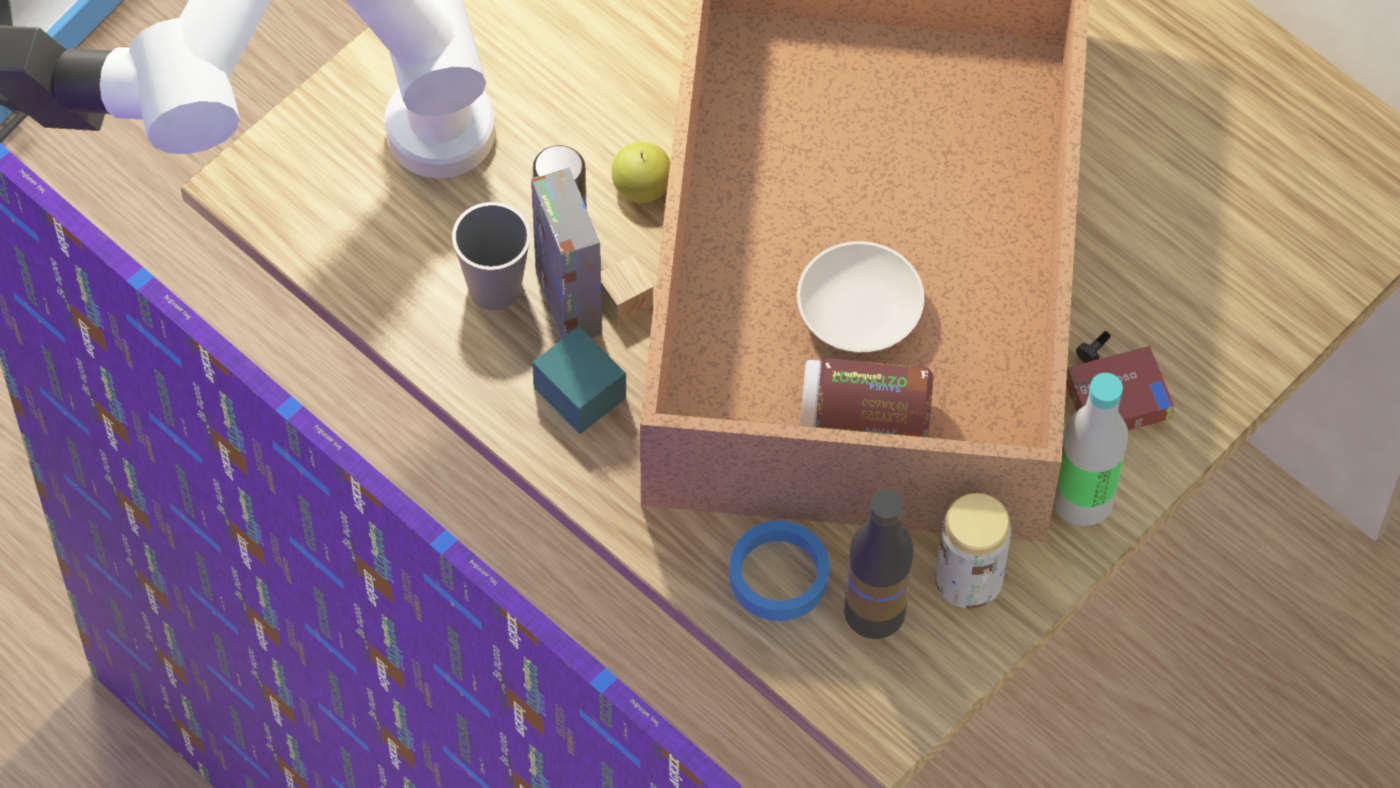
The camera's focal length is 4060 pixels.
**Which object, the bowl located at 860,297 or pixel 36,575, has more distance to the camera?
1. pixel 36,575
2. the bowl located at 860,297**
1

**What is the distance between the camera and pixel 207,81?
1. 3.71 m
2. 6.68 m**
1

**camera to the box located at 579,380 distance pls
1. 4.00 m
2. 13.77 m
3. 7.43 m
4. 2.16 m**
1

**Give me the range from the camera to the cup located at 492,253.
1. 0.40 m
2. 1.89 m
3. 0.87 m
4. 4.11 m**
4

